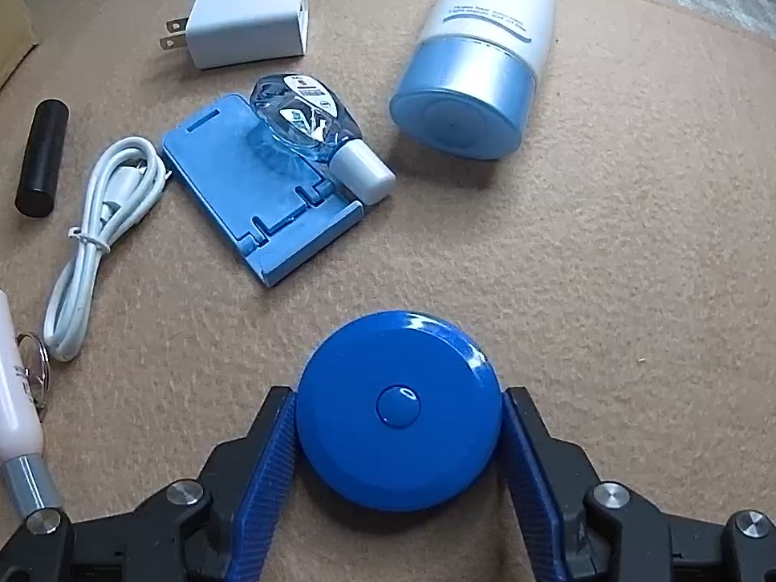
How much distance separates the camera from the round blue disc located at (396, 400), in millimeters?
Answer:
I'd estimate 111mm.
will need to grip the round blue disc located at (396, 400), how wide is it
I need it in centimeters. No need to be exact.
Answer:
It measures about 5cm.
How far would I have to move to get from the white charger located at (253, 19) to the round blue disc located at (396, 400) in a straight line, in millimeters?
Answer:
About 149mm, straight-line.
